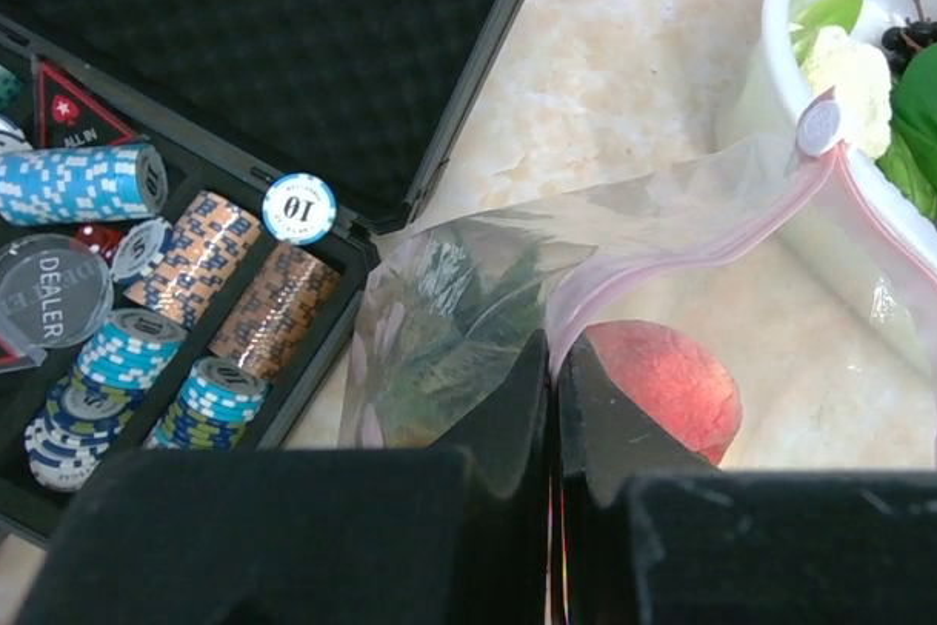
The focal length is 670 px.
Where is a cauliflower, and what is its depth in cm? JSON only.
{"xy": [845, 66], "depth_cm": 40.1}
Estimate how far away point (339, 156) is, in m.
0.382
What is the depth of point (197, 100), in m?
0.382
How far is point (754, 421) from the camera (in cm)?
44.1
